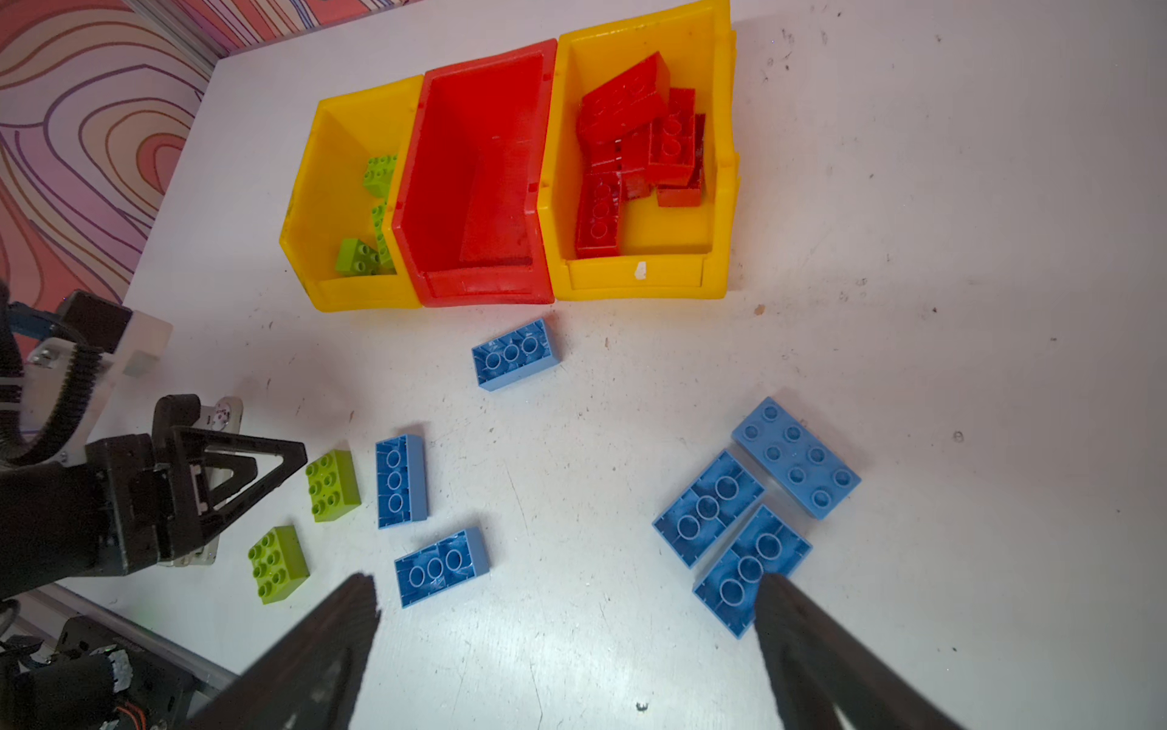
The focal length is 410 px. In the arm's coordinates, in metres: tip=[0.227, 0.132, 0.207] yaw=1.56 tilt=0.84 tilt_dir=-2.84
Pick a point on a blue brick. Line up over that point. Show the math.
Blue brick: pixel (792, 454)
Spot straight below the gripper: (656, 537)
Error right in the image ≈ 0.085 m
Error up in the image ≈ 0.045 m
Image right, in the arm's axes = (cos(yaw), sin(yaw)) = (cos(1.56), sin(1.56)) = (0.011, 1.000)
Image up, in the arm's axes = (-sin(yaw), cos(yaw)) = (-1.000, 0.011)
Move = error right * image right + error up * image up = 0.085 * (0.011, 1.000) + 0.045 * (-1.000, 0.011) = (-0.044, 0.085) m
Goal = tip + move = (0.227, 0.132) + (-0.044, 0.085) = (0.183, 0.217) m
Distance to move = sqrt((-0.044)^2 + 0.085^2) = 0.096 m
Lined up to begin with (within 0.02 m)? 0.096 >= 0.02, so no
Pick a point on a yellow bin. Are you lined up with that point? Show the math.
Yellow bin: pixel (670, 272)
Spot straight below the gripper: (656, 537)
Error right in the image ≈ 0.026 m
Error up in the image ≈ 0.157 m
Image right, in the arm's axes = (cos(yaw), sin(yaw)) = (cos(1.56), sin(1.56)) = (0.011, 1.000)
Image up, in the arm's axes = (-sin(yaw), cos(yaw)) = (-1.000, 0.011)
Move = error right * image right + error up * image up = 0.026 * (0.011, 1.000) + 0.157 * (-1.000, 0.011) = (-0.157, 0.028) m
Goal = tip + move = (0.227, 0.132) + (-0.157, 0.028) = (0.070, 0.160) m
Distance to move = sqrt((-0.157)^2 + 0.028^2) = 0.159 m
Lined up (within 0.02 m)? 0.159 >= 0.02, so no
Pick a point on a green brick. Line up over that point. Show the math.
Green brick: pixel (277, 556)
Spot straight below the gripper: (656, 537)
Error right in the image ≈ -0.311 m
Error up in the image ≈ -0.015 m
Image right, in the arm's axes = (cos(yaw), sin(yaw)) = (cos(1.56), sin(1.56)) = (0.011, 1.000)
Image up, in the arm's axes = (-sin(yaw), cos(yaw)) = (-1.000, 0.011)
Move = error right * image right + error up * image up = -0.311 * (0.011, 1.000) + (-0.015) * (-1.000, 0.011) = (0.012, -0.311) m
Goal = tip + move = (0.227, 0.132) + (0.012, -0.311) = (0.239, -0.179) m
Distance to move = sqrt(0.012^2 + (-0.311)^2) = 0.311 m
Lined up to begin with (within 0.02 m)? 0.311 >= 0.02, so no
